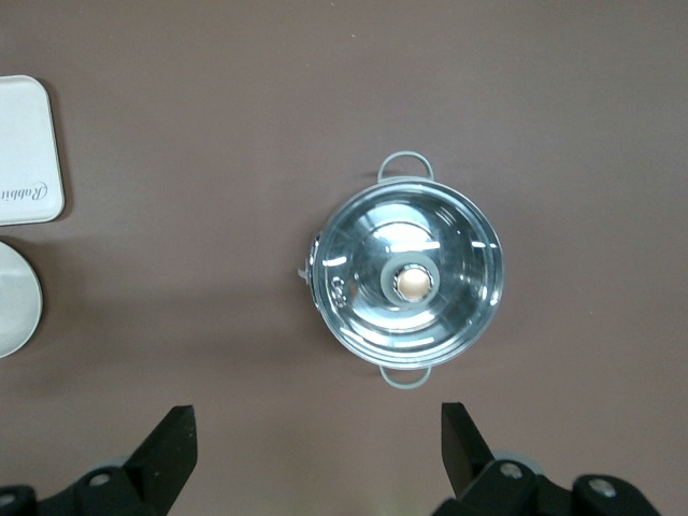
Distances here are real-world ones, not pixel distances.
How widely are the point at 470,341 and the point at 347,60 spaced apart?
441mm

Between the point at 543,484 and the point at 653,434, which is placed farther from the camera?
the point at 653,434

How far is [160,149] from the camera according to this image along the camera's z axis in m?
0.637

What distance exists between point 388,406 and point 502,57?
0.567 meters

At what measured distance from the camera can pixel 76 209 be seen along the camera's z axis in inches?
25.49

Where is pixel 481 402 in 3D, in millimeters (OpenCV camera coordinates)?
(216, 230, 665)

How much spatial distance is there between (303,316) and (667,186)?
59.4 centimetres

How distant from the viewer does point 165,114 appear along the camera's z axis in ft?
2.073

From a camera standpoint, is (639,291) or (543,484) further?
(639,291)

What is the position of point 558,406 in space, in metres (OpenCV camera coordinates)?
(0.341, 0.237, 0.664)

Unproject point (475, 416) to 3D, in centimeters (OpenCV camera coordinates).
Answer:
(20.8, 25.3, 66.8)

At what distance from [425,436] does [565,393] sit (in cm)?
23.6

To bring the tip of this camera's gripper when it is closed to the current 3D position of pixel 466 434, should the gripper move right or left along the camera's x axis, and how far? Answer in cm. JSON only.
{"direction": "right", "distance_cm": 4.6}

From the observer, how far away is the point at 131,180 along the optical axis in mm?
642

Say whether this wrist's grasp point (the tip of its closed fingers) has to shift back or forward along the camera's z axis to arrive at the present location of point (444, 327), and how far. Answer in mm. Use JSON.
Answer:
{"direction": "forward", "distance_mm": 406}

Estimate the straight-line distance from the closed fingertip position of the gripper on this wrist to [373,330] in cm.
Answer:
42.0

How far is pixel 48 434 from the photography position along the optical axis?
2.231 feet

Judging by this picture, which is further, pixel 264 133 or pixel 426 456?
pixel 426 456

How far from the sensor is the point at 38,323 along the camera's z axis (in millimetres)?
661

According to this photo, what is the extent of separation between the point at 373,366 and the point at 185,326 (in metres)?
0.307

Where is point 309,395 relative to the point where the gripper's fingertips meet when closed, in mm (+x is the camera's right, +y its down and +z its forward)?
(-50, 158, 505)

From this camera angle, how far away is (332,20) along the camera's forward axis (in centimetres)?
61.6

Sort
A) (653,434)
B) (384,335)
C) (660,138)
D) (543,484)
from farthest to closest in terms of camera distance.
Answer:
(653,434), (660,138), (384,335), (543,484)

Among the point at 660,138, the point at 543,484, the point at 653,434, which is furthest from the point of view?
the point at 653,434

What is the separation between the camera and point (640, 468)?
671mm

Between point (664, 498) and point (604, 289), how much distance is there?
36.2 centimetres

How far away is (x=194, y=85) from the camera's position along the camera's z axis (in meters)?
0.628
